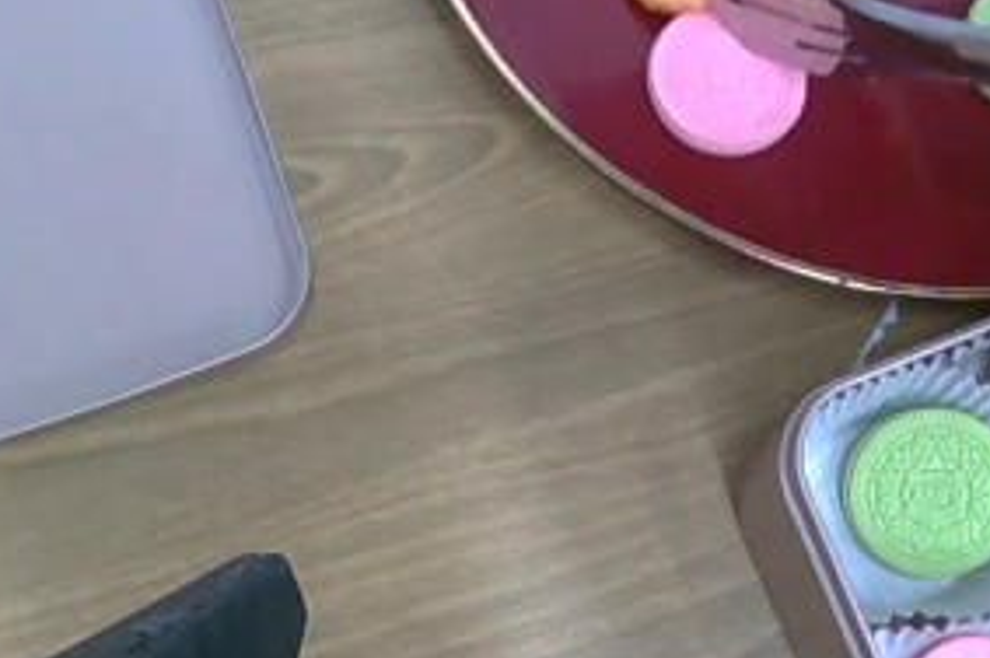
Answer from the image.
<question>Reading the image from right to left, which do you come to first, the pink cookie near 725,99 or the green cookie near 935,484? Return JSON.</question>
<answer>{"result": "the green cookie"}</answer>
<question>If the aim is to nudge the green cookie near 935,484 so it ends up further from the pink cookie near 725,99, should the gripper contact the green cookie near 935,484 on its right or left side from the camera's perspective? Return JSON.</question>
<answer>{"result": "left"}</answer>
